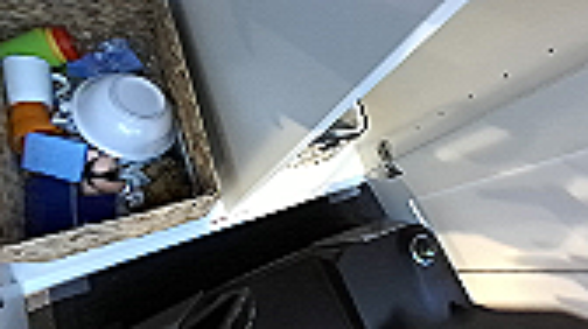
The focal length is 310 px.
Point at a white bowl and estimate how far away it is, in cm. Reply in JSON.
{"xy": [124, 113], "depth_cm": 53.4}
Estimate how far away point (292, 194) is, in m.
0.768
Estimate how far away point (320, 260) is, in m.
0.578
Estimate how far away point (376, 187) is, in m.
0.846
